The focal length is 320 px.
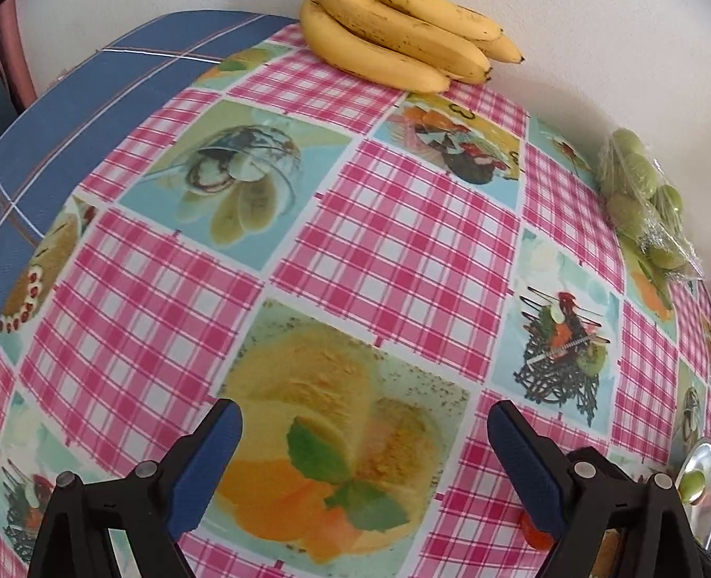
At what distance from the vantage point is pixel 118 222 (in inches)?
6.00

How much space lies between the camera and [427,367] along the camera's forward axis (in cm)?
15.2

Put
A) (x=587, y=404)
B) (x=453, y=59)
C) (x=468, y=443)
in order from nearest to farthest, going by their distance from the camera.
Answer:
(x=468, y=443) < (x=587, y=404) < (x=453, y=59)

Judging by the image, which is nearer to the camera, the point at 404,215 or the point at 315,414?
the point at 315,414

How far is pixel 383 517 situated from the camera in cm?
11.9

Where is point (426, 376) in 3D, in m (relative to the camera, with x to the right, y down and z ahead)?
(0.035, 0.043, 0.150)

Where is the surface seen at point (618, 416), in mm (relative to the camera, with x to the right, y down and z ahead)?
(194, 89, 162)

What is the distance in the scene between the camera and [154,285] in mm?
143

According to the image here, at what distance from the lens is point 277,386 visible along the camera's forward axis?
5.37 inches

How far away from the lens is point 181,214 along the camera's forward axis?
16.1 cm

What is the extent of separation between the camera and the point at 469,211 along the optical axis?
0.197 metres

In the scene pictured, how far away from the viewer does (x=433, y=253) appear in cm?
17.9

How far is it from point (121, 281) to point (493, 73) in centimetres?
39.7

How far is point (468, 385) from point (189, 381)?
138 mm

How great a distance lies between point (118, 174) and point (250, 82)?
13.2 cm

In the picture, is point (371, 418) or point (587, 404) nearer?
point (371, 418)

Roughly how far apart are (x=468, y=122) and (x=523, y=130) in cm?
7.4

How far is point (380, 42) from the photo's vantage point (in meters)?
0.223

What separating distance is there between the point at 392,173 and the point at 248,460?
183mm

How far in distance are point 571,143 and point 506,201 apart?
0.204 m

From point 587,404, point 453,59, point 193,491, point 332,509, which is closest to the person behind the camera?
point 193,491

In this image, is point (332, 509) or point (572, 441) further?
point (572, 441)

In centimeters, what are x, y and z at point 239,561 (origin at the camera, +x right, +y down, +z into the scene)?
(-5.4, 12.1, 9.8)
